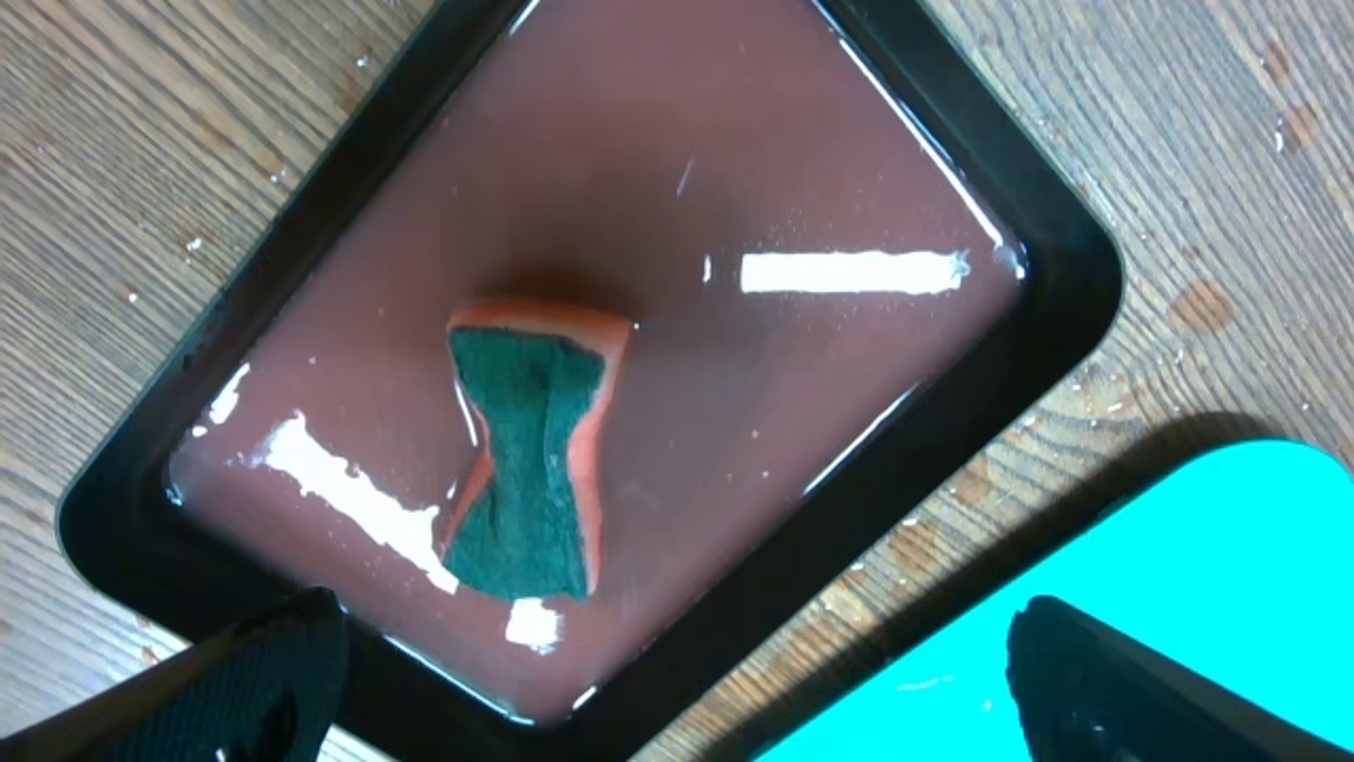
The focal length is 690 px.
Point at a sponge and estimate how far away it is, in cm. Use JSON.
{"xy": [538, 350], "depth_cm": 19.3}
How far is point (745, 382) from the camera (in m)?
0.230
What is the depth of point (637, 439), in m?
0.235
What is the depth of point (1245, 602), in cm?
27.7
